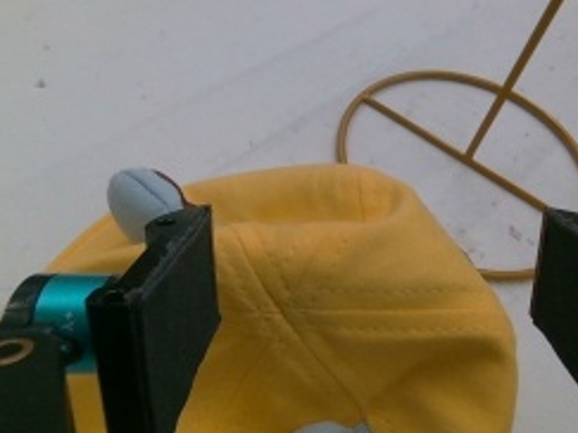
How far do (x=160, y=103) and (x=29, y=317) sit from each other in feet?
0.808

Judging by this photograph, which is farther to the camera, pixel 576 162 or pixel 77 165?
pixel 576 162

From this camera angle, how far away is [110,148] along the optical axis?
28.2 centimetres

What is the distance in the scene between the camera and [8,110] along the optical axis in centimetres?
29.0

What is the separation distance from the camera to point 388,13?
0.387 m

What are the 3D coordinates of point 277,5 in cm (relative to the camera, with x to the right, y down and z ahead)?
(-0.8, -15.4, 37.6)

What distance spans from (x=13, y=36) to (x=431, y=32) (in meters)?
0.282

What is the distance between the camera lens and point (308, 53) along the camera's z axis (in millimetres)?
347

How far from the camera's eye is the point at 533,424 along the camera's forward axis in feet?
0.714

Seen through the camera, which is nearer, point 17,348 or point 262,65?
point 17,348

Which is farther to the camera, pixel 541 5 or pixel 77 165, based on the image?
pixel 541 5

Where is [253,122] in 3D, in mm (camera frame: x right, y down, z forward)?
(-20, -55, 305)

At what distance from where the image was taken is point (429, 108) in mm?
329

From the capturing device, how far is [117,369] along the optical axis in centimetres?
7.2

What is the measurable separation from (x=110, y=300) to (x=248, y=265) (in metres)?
0.074

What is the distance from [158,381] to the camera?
0.244 ft

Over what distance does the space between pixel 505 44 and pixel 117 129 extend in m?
0.288

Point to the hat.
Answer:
(346, 298)
